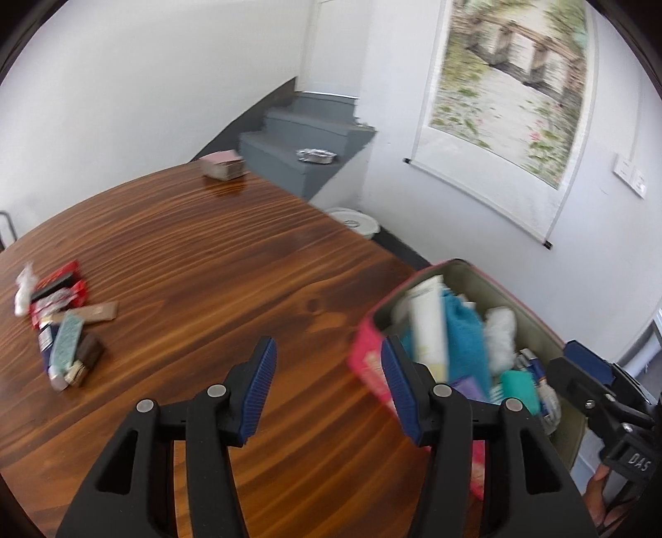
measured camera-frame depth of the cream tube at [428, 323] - 0.19 metres.
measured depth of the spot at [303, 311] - 0.26 metres.
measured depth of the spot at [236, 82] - 1.33 metres.
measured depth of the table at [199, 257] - 0.31 metres.
